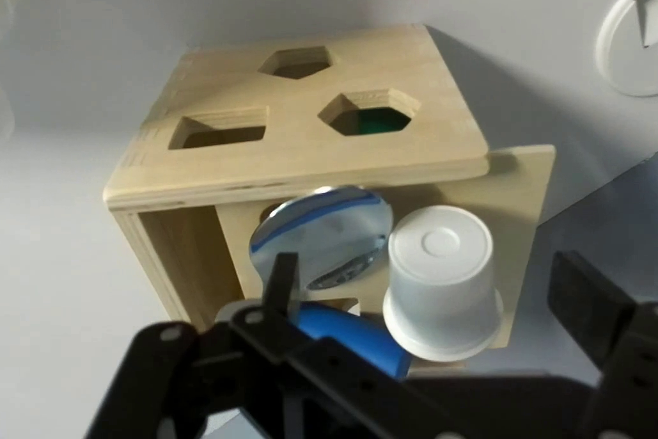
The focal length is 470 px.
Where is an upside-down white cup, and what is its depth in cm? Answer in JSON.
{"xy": [441, 267], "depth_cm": 16.8}
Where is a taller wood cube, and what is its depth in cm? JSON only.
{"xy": [311, 151], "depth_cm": 18.0}
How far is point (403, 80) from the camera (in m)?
0.220
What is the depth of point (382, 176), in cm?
16.8
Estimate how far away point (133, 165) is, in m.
0.185
